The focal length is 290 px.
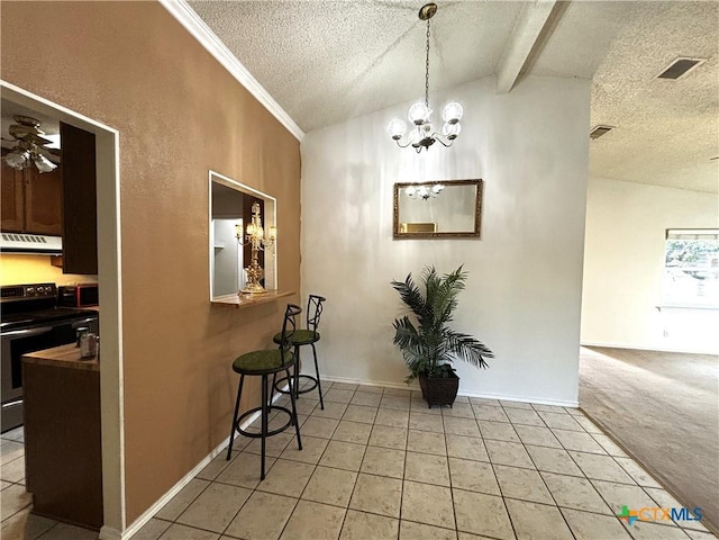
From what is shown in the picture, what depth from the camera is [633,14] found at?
204 cm

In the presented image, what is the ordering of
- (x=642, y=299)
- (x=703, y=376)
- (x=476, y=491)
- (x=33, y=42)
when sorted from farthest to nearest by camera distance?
(x=642, y=299) > (x=703, y=376) > (x=476, y=491) > (x=33, y=42)

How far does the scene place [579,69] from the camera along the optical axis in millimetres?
2734

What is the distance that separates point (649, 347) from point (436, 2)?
20.8 feet

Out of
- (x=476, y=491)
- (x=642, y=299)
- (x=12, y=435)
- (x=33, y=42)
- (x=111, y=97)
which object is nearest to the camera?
(x=33, y=42)

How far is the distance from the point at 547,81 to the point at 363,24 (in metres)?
2.05

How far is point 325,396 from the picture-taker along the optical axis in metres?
3.15

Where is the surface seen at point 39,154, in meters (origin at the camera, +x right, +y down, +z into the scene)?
(-2.31, -0.83, 2.12)

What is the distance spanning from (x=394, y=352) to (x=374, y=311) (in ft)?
1.75

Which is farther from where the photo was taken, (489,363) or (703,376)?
(703,376)

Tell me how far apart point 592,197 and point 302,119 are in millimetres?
5275

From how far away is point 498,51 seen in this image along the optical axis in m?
2.70

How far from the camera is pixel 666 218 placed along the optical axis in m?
5.06

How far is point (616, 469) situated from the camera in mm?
2049

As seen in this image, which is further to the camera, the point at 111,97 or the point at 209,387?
the point at 209,387

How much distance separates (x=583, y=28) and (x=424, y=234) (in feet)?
6.72

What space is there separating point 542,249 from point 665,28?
1.79m

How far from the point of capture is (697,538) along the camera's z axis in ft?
5.07

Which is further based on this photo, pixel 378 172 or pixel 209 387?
pixel 378 172

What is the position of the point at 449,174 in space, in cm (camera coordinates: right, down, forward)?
(98, -103, 319)

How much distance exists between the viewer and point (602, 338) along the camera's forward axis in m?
5.32

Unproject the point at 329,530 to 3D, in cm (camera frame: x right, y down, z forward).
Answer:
(-16, 137, 154)

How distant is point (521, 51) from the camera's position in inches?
97.4
